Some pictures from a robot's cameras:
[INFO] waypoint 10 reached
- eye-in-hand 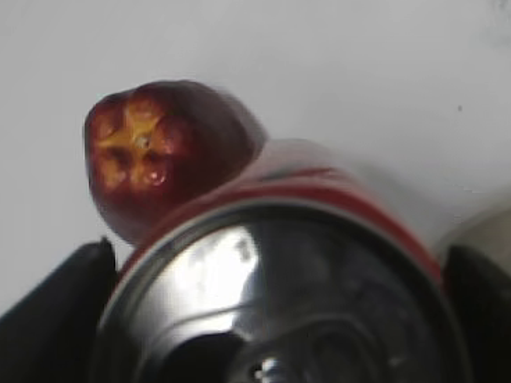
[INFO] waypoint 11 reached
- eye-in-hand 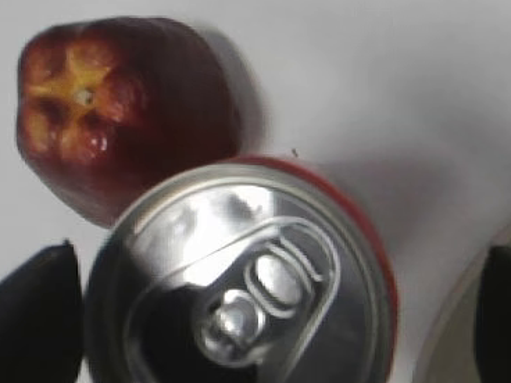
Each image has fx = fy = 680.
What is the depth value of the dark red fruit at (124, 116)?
approx. 18.9 cm
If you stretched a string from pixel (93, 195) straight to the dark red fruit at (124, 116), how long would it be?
approx. 2.6 cm
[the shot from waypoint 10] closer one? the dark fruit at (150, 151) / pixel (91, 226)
the dark fruit at (150, 151)
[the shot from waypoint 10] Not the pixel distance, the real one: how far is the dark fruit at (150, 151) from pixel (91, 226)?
approx. 6.6 cm
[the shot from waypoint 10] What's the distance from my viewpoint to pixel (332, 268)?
approx. 9.4 cm
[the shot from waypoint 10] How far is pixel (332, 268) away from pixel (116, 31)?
approx. 26.4 cm
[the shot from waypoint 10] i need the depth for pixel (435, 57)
approx. 30.3 cm
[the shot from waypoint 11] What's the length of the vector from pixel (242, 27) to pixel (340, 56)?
approx. 3.8 cm
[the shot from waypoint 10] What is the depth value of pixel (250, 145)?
approx. 30.4 cm
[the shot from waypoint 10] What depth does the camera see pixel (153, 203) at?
approx. 26.8 cm
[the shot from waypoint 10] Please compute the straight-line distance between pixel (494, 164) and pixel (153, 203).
approx. 14.5 cm
